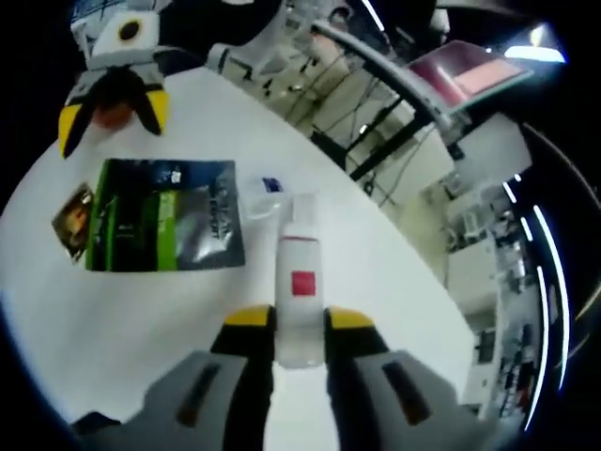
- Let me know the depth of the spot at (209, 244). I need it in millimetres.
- around 164 millimetres
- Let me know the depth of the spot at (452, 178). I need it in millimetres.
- around 2551 millimetres
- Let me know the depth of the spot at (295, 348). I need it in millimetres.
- around 91 millimetres
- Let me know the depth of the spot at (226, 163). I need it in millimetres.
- around 207 millimetres
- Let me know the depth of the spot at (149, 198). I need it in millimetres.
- around 146 millimetres
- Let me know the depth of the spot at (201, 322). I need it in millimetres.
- around 134 millimetres
